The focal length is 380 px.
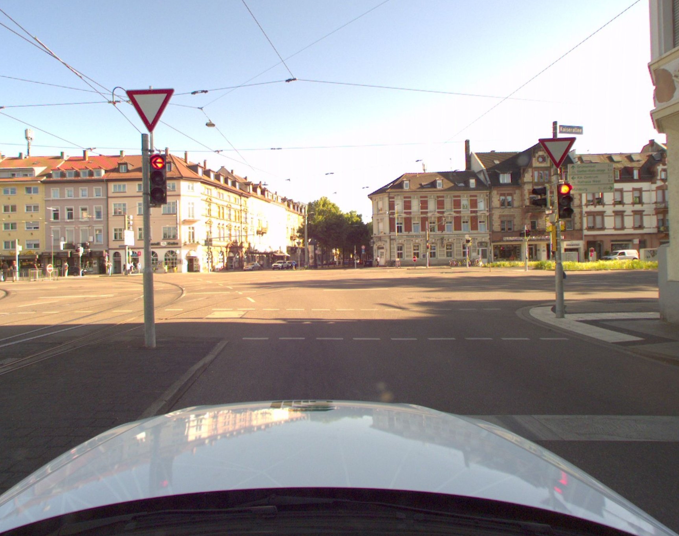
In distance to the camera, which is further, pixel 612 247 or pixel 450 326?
pixel 612 247

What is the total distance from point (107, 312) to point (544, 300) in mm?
13445

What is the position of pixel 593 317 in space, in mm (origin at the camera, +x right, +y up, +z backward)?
(5638, -1083, -9341)

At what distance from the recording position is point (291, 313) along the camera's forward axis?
9.92m

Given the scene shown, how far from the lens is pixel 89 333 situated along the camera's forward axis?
6.97 meters

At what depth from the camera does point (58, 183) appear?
53.1 m

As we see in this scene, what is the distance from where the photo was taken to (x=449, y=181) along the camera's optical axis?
61.4m

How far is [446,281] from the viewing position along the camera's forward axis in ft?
71.3

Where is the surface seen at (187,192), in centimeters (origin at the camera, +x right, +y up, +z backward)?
(-2347, 1153, -5579)

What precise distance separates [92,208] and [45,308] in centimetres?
5244

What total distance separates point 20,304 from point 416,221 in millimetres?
52725

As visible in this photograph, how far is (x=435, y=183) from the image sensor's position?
6013cm

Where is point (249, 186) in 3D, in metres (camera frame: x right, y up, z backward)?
(-18.83, 16.63, -76.05)

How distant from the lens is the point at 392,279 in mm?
22896

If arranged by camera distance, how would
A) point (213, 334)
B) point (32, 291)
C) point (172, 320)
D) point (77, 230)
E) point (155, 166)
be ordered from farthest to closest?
point (77, 230) > point (32, 291) > point (172, 320) > point (213, 334) > point (155, 166)

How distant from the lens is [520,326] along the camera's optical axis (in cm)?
868

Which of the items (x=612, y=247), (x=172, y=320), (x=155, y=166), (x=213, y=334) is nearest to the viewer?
(x=155, y=166)

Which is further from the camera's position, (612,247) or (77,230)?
(612,247)

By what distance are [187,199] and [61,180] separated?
19.1 metres

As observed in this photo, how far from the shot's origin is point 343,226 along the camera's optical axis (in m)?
69.3

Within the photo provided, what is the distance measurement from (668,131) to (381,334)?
6889 mm

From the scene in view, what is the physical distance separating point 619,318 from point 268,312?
791cm

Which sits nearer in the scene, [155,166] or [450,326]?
[155,166]
